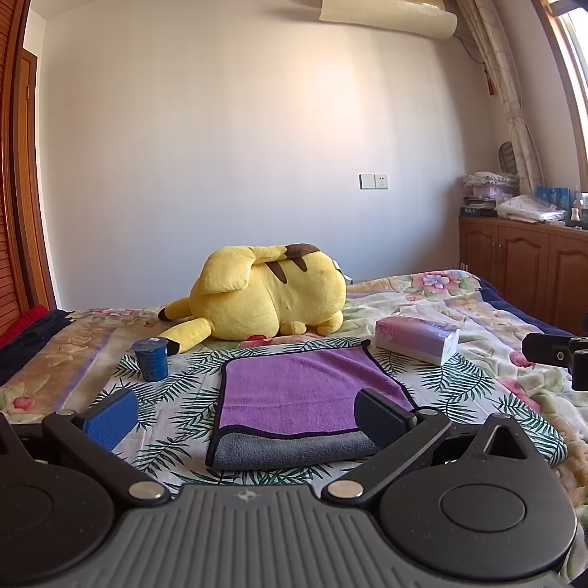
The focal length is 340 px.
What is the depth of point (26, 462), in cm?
6.0
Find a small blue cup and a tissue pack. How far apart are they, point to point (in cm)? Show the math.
Small blue cup: at (151, 359), depth ≈ 57.1 cm
Tissue pack: at (417, 337), depth ≈ 55.9 cm
Gap across the image ≈ 47.9 cm
Depth gap = 57.1 − 55.9 = 1.2 cm
Distance = √(gap across the image² + depth gap²) = √(47.9² + 1.2²) = 47.9 cm
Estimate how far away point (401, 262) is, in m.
1.794
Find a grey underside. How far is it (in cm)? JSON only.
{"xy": [290, 450], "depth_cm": 35.4}
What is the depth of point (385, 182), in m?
1.663
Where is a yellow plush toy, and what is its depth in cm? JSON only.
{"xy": [267, 298], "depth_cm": 78.3}
